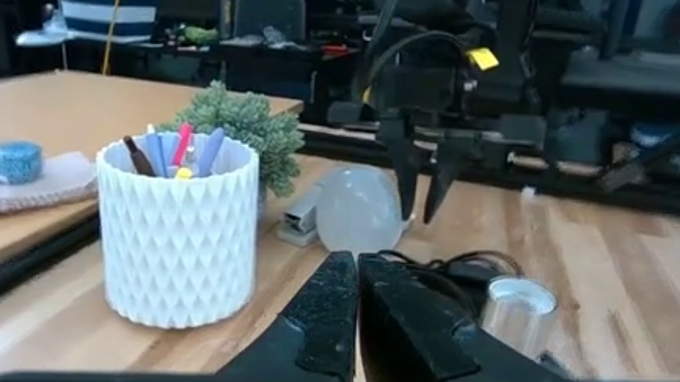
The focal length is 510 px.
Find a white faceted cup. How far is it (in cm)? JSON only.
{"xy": [179, 224], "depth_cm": 33.8}
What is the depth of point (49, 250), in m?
0.462
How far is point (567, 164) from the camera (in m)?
0.781
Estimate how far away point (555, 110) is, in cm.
102.0
